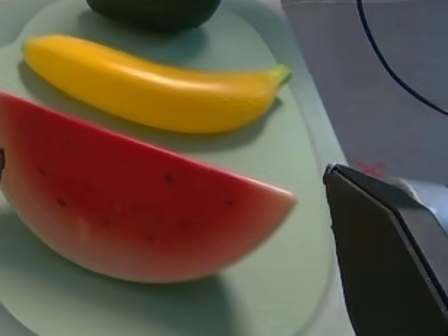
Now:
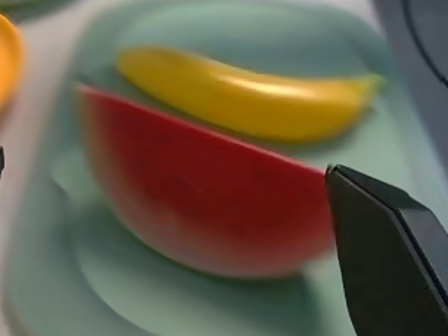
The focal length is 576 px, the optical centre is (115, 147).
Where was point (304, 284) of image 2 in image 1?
[219, 286]
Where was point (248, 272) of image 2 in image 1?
[162, 278]
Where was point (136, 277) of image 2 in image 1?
[46, 287]
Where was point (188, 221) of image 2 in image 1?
[99, 229]
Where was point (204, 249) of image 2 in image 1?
[116, 256]
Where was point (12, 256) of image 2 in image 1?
out of view
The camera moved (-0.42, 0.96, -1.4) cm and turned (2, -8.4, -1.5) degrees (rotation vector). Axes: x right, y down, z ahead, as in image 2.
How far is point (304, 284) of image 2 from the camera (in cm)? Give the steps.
In image 1: (219, 286)
Lens distortion: small
With the camera's turn undone = (219, 286) rotated by (-2, 8.4, 1.5) degrees = (306, 317)
Shift in y = 317 - 284 = 33 px
Pixels from centre = 317 - 147 = 170 px
Depth = (focal length * move down - pixels from centre * move ahead) / shift = (576 * 0.96 - 170 * (-1.4)) / 33 = (552.96 - (-238)) / 33 = 790.96 / 33 = 24.0 cm
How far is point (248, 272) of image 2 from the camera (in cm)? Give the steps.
In image 1: (162, 278)
Lens distortion: small
With the camera's turn undone = (162, 278) rotated by (-2, 8.4, 1.5) degrees = (246, 305)
Shift in y = 305 - 272 = 33 px
Pixels from centre = 305 - 147 = 158 px
Depth = (focal length * move down - pixels from centre * move ahead) / shift = (576 * 0.96 - 158 * (-1.4)) / 33 = (552.96 - (-221.2)) / 33 = 774.16 / 33 = 23.5 cm
